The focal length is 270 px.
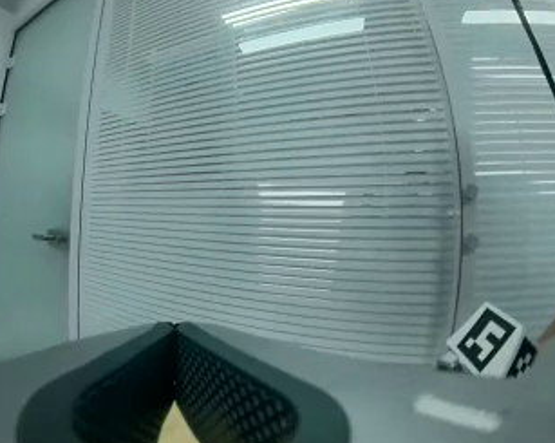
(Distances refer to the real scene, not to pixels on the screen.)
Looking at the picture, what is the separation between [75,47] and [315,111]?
1.014 metres

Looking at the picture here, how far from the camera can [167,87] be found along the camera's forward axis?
0.696 m

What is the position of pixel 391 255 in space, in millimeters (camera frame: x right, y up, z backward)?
(239, -73, -609)

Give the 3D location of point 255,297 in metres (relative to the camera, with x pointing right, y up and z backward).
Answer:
(-0.045, -0.180, -0.662)

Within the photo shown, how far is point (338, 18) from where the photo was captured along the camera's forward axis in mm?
610

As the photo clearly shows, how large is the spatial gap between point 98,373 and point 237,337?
0.166ft

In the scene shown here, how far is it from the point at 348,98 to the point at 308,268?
387mm

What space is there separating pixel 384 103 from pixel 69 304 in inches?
43.78

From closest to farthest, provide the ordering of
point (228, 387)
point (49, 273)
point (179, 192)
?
point (228, 387), point (179, 192), point (49, 273)

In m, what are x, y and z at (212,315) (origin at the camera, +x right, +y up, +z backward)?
(-0.152, -0.242, -0.680)

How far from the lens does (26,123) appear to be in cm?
84.1

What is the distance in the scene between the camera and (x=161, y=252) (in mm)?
706

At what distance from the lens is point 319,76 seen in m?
0.625

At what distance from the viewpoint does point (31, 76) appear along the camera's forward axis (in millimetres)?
832

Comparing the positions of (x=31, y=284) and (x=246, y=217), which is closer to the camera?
(x=246, y=217)

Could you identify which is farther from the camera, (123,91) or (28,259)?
(28,259)

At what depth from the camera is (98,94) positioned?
74.2cm

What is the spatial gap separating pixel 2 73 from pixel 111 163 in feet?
4.095

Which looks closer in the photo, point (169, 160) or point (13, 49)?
point (169, 160)

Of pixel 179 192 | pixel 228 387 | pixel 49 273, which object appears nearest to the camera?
pixel 228 387

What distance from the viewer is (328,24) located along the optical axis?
615 millimetres

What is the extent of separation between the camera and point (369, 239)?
24.29 inches

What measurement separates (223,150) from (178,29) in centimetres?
44.4
